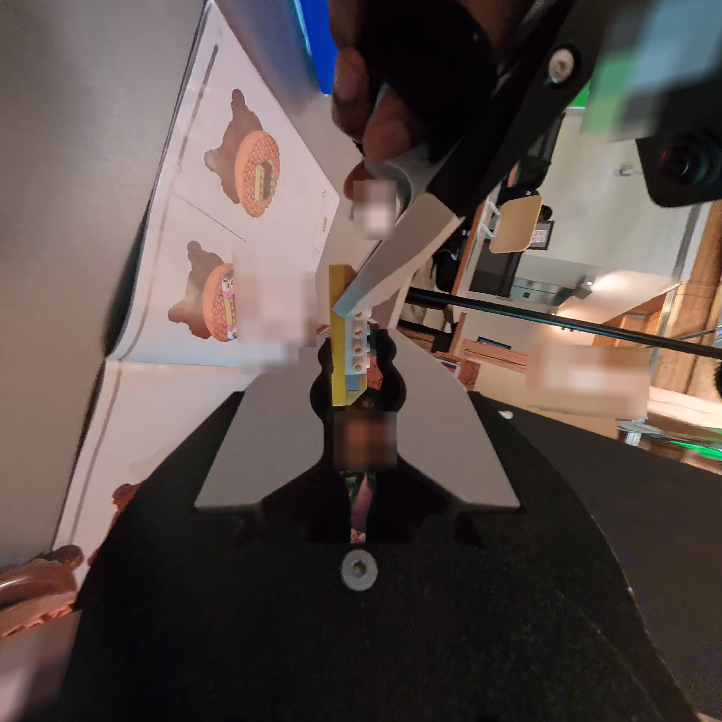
How far off is the surface at (148, 423) from whoever took this picture? Report lengths in metres. Leave out the unit. 0.197
Distance of the surface at (331, 68) relative to the surface at (335, 277)? Report lengths in metres. Leave out the unit. 0.206
Where along the depth axis is the surface at (367, 142), counting from the camera? Report lengths in metres. Leave out the unit. 0.095
distance from camera to the surface at (331, 68)? Report lengths in metres. Leave out the unit. 0.221
Range to the surface at (335, 277)? Report lengths in metres. Leave out the unit. 0.122
